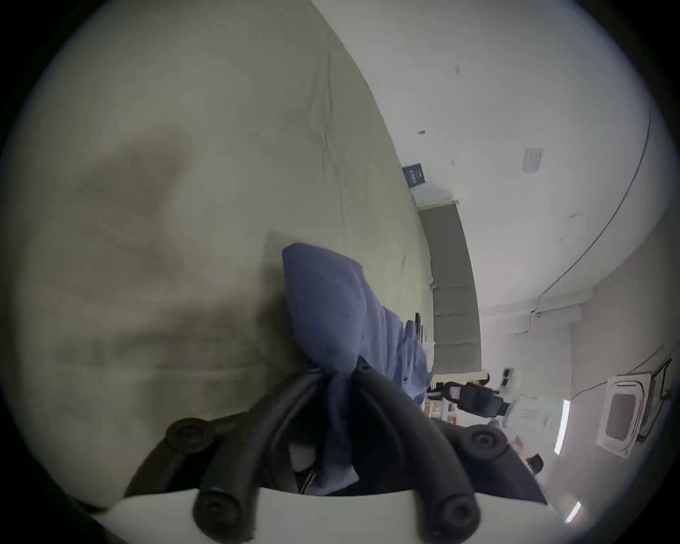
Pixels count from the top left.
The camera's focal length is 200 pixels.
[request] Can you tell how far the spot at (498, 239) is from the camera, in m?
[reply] 1.659 meters
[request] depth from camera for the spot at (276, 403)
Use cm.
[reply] 6.3 centimeters
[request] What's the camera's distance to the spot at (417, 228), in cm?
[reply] 100.2 centimeters
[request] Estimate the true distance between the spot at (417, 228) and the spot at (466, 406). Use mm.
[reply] 907 millimeters
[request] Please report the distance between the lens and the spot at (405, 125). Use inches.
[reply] 34.2 inches
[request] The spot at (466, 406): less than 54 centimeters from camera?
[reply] yes
